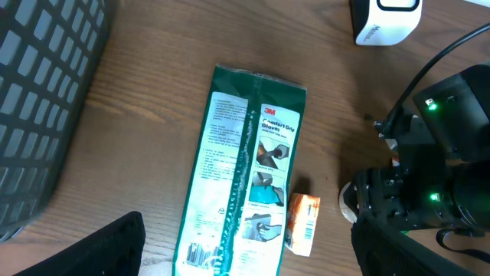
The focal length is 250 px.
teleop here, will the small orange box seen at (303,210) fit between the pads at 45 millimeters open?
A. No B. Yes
B. Yes
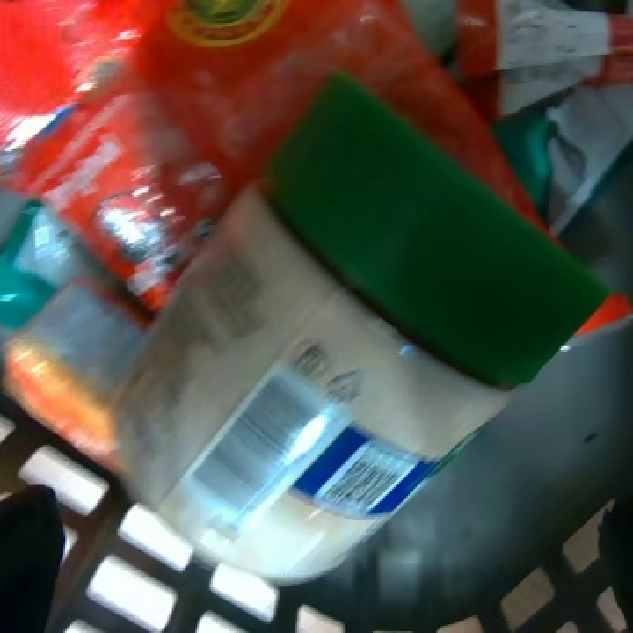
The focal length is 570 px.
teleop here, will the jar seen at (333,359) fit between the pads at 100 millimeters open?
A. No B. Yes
B. Yes
